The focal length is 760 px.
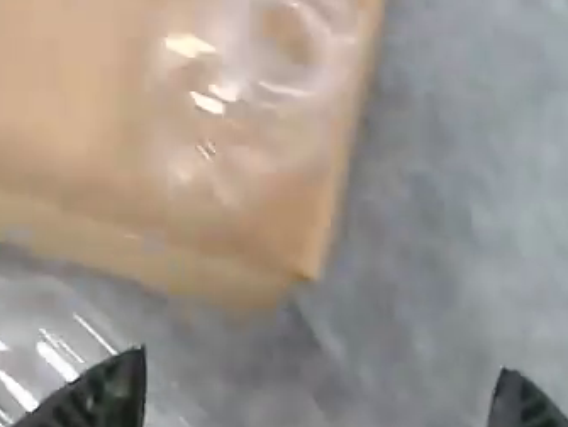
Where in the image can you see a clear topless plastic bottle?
(248, 60)

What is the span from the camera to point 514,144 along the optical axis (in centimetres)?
25.2

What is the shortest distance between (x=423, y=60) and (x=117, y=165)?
10.4cm

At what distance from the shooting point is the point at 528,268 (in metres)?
0.242

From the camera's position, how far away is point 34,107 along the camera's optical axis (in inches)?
8.59

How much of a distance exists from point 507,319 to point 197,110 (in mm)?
113

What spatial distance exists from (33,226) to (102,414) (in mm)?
79

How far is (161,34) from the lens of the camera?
23.4cm

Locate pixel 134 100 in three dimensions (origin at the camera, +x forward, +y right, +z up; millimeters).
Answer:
(226, -44, 33)

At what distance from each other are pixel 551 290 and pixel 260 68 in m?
0.113

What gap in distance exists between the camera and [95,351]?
200mm

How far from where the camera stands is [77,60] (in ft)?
0.739

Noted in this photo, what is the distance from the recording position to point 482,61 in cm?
25.7

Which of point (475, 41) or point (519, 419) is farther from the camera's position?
point (475, 41)

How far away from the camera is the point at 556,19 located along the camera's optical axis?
0.884ft

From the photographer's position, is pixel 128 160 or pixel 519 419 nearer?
pixel 519 419

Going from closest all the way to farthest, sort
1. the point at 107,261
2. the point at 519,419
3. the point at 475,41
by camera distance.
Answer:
the point at 519,419
the point at 107,261
the point at 475,41

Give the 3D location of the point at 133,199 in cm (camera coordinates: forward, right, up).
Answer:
(21.8, -4.3, 0.4)
